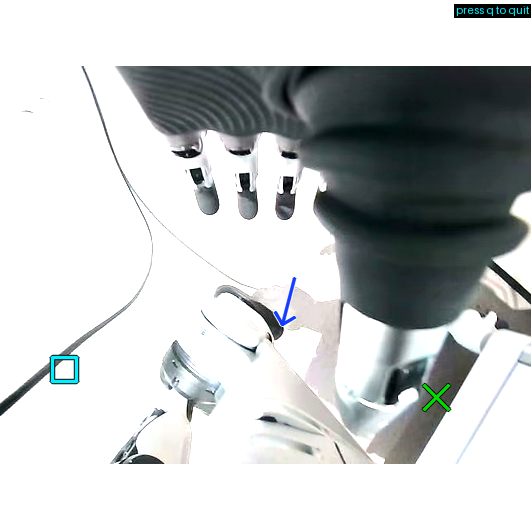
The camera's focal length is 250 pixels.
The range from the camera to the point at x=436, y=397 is 63.7 cm.
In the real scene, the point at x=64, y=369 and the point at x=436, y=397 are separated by 87.5 cm, point to point.
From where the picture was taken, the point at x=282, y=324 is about 60.7 cm away.
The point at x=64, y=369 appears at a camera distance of 56.3 cm.
